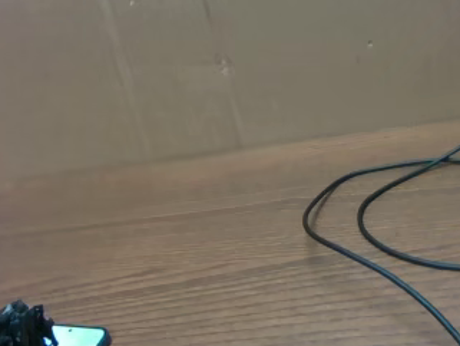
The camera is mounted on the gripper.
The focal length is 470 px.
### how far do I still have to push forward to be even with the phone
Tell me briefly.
19.5 cm from the fingertips.

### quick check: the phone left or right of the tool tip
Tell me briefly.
For the phone, it's left.

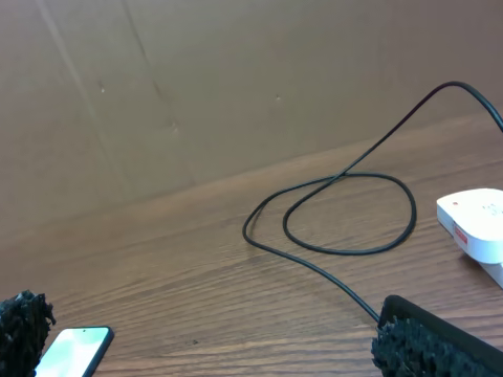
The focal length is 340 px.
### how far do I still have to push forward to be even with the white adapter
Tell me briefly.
14.4 cm from the fingertips.

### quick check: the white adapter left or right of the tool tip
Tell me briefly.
For the white adapter, it's right.

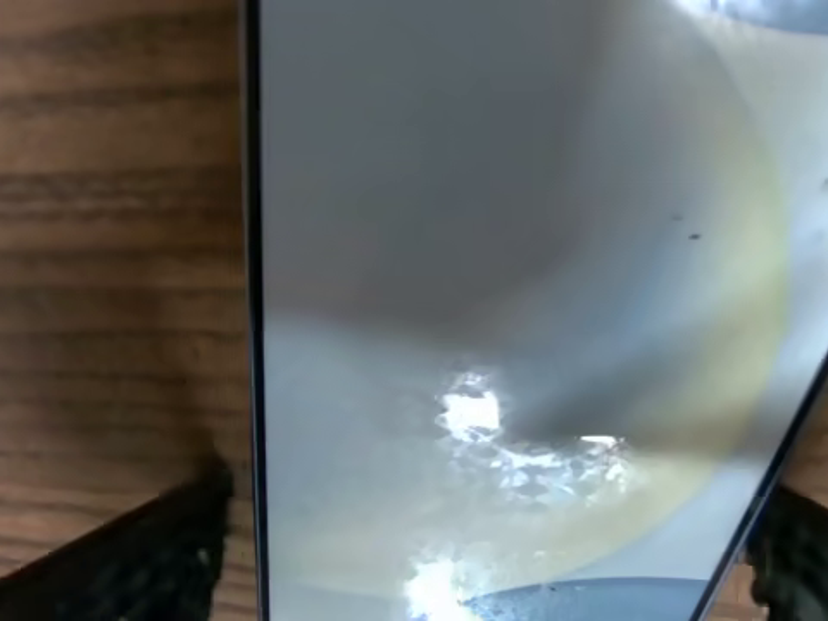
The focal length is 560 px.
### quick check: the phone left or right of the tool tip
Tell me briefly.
For the phone, it's right.

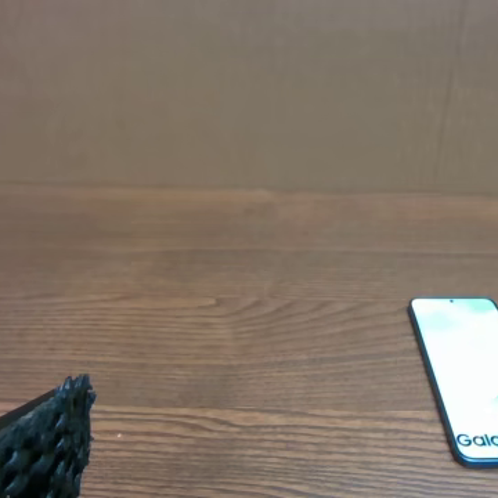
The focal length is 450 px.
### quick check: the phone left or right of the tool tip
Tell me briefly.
For the phone, it's right.

